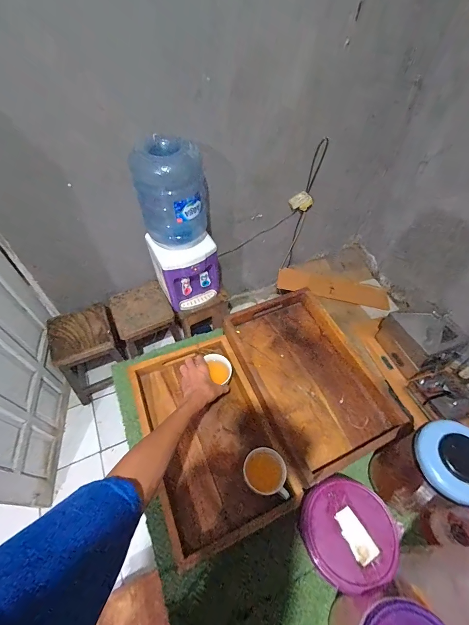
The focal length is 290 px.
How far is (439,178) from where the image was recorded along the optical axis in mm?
1616

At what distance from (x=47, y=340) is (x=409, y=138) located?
89.15 inches

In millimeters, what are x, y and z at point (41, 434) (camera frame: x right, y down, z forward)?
(-903, 568, 1376)

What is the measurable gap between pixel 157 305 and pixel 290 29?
50.06 inches

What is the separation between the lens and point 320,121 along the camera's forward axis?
1410 mm

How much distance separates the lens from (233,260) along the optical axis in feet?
6.201

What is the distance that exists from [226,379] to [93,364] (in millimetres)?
1324

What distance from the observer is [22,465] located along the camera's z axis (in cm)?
119.6

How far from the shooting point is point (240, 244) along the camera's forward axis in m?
1.817

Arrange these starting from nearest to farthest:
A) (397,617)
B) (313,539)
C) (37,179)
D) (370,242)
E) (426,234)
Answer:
(397,617)
(313,539)
(37,179)
(426,234)
(370,242)

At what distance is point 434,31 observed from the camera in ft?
4.409

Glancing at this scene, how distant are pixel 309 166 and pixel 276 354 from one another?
1.290 metres

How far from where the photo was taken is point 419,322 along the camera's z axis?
5.379 ft

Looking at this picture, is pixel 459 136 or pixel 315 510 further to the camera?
pixel 459 136

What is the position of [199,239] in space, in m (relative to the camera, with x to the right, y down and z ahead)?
(-0.162, -0.335, 1.353)

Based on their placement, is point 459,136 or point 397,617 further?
point 459,136

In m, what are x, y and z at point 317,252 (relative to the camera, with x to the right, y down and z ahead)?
(0.628, -0.455, 2.227)

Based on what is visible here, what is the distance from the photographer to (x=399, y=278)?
1924 millimetres

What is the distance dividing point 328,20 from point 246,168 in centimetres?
59.6

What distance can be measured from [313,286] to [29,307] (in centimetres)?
166.1

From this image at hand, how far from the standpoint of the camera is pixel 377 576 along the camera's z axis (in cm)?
44.5

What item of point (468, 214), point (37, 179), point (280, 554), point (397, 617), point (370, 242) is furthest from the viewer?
point (370, 242)

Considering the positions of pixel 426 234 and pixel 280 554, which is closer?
pixel 280 554
